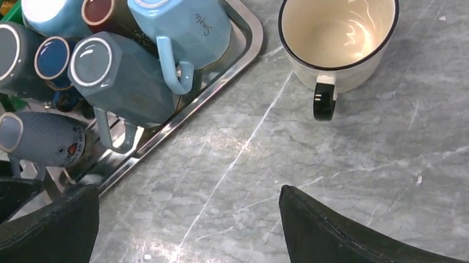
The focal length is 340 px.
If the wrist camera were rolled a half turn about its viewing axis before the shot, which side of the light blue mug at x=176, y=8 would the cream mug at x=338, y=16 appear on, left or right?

Left.

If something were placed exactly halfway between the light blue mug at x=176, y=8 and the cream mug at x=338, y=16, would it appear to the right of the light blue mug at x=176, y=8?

Yes.

